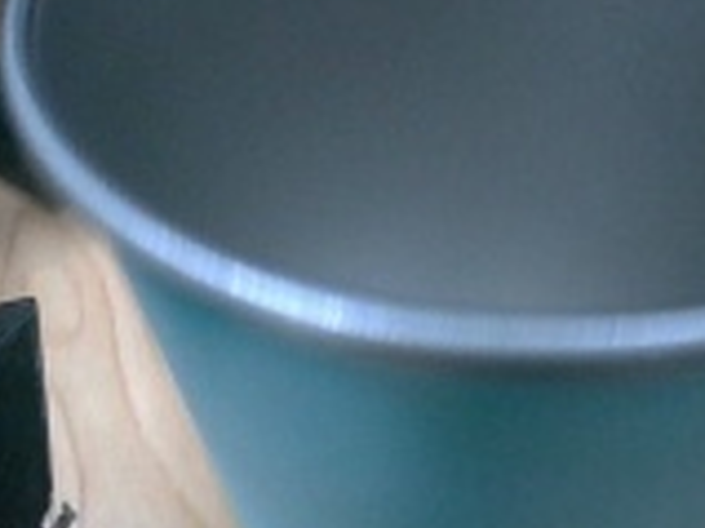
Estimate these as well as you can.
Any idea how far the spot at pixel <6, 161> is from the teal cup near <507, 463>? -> 16.6 centimetres
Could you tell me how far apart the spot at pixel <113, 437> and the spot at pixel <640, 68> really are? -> 11.9 centimetres
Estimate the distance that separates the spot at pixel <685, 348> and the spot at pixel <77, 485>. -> 14.1 centimetres
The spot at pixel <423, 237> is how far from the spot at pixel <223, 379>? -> 6.4 centimetres
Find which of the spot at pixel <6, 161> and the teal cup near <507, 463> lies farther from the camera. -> the spot at pixel <6, 161>
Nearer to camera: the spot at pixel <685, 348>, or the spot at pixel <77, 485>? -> the spot at pixel <685, 348>
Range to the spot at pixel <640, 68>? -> 12.3 centimetres
